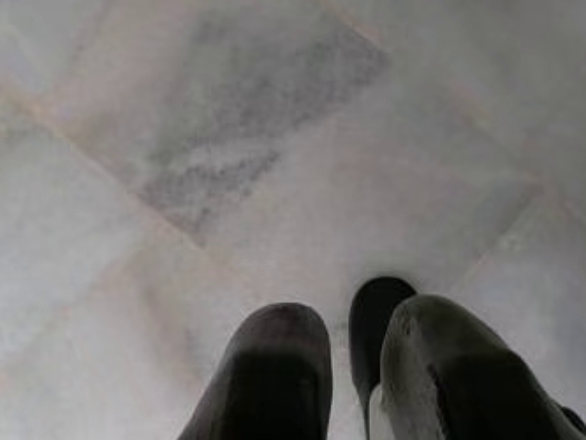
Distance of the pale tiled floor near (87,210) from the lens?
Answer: Depth: 697 mm.
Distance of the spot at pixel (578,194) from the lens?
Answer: Depth: 647 mm.
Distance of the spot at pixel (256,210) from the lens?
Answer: Depth: 677 mm.
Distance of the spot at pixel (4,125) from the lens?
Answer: Depth: 714 mm.
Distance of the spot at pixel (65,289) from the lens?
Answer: Depth: 694 mm.
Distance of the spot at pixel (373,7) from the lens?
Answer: Depth: 680 mm.
